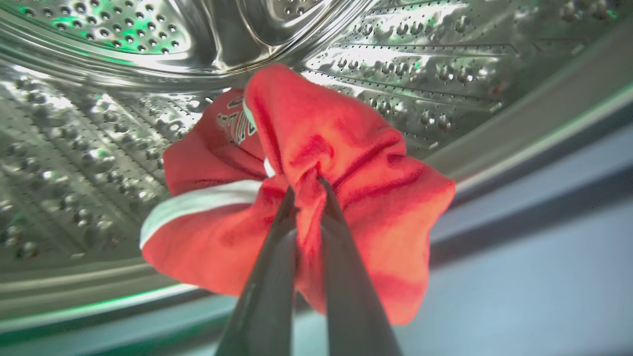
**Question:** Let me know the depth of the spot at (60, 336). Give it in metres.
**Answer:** 0.11 metres

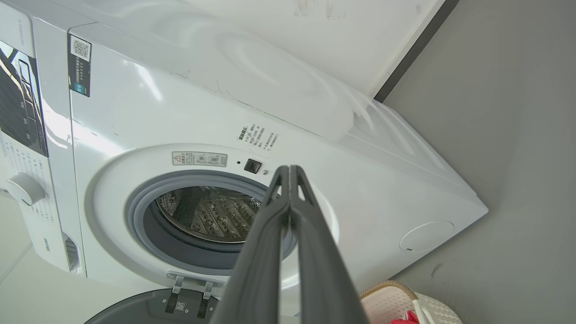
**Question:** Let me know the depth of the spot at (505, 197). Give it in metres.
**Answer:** 0.43 metres

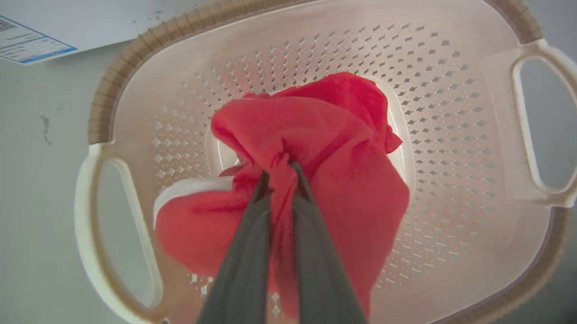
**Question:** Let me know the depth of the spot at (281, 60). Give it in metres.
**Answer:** 0.20 metres

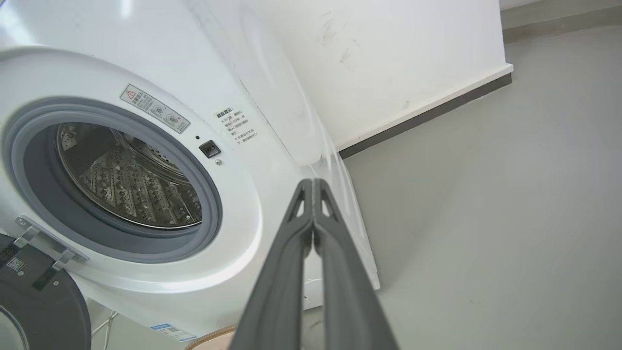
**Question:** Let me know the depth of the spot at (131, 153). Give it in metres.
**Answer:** 0.74 metres

